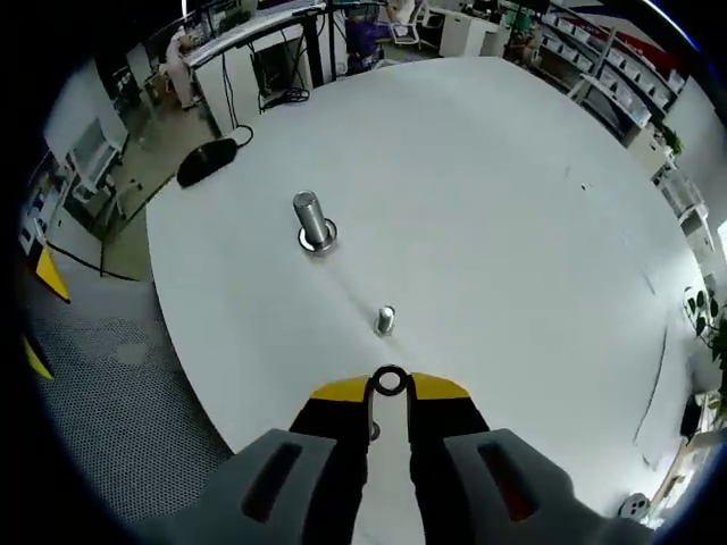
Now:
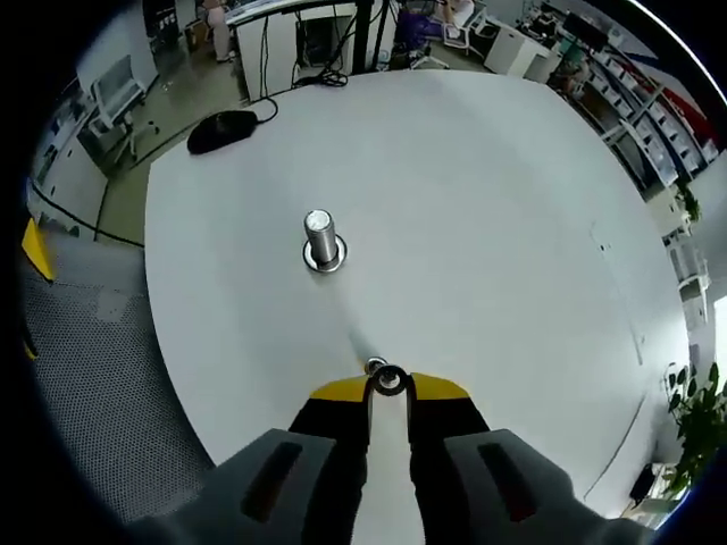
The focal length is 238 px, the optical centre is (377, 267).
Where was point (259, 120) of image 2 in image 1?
[238, 145]
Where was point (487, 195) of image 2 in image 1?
[458, 161]
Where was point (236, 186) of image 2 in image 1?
[230, 203]
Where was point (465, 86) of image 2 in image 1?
[419, 75]
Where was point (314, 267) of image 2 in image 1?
[310, 249]
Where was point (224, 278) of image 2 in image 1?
[232, 282]
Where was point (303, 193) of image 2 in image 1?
[291, 194]
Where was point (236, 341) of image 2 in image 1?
[252, 336]
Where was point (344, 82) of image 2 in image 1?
[307, 95]
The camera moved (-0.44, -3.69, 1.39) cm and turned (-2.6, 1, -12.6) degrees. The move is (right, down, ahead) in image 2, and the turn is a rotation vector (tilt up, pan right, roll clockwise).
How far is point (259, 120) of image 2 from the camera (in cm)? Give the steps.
Match in image 1: (238, 145)
Lens distortion: too large to triangulate
Depth by eye ~ 25.7 cm
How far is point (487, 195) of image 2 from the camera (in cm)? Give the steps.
Match in image 1: (458, 161)
Lens distortion: too large to triangulate
Depth by eye ~ 25.8 cm
